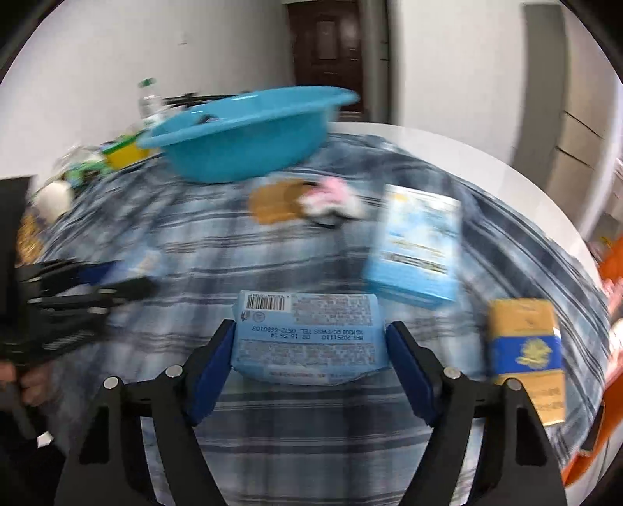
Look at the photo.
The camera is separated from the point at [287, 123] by 23.6 cm.
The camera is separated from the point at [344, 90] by 30.8 cm.
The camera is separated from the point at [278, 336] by 10.4 cm.
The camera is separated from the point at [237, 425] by 10.1 cm.
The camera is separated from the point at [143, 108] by 38.5 cm.
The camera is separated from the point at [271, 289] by 16.7 cm.
